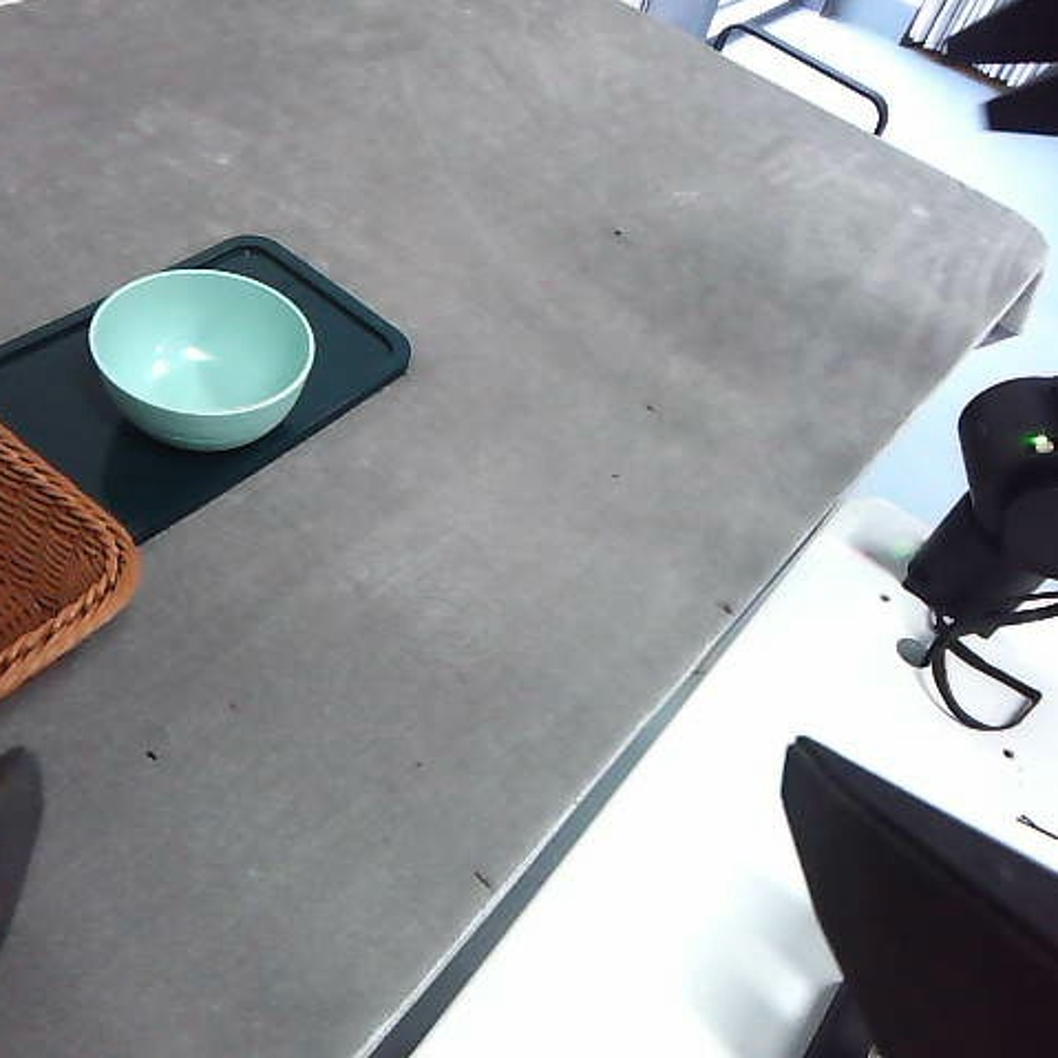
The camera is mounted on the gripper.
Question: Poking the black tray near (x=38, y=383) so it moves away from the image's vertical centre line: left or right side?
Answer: right

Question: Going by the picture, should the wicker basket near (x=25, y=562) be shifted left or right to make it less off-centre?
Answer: right

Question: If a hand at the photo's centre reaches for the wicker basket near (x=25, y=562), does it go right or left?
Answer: left

